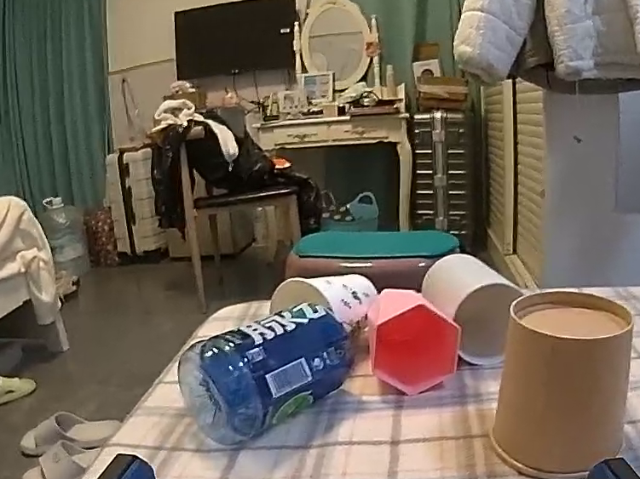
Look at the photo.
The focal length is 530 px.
Question: More than 100 millimetres wide: is that true of the pink hexagonal cup at pixel [414, 341]?
Answer: no

Question: More than 100 millimetres wide: is that true of the blue bottle at pixel [262, 373]?
Answer: no

Question: Where along the depth axis is the pink hexagonal cup at pixel [414, 341], counting from the camera?
Answer: ~372 millimetres

